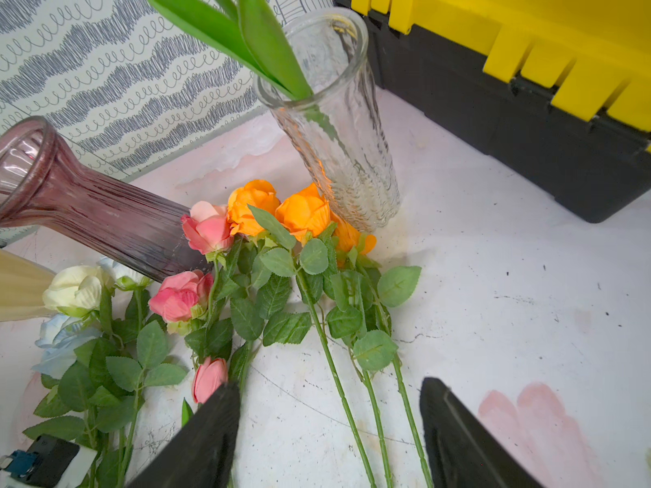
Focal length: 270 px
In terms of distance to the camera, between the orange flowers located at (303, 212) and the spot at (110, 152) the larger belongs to the spot at (110, 152).
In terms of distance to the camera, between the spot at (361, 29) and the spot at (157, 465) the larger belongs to the spot at (361, 29).
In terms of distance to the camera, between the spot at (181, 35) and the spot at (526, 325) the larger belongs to the spot at (181, 35).
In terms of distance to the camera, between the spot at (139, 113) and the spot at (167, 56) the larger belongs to the spot at (139, 113).
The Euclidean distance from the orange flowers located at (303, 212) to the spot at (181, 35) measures 31.6 cm.
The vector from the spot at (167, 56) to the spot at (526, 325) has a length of 54.8 cm.
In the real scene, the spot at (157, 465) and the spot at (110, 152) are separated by 61.0 cm, point to point.
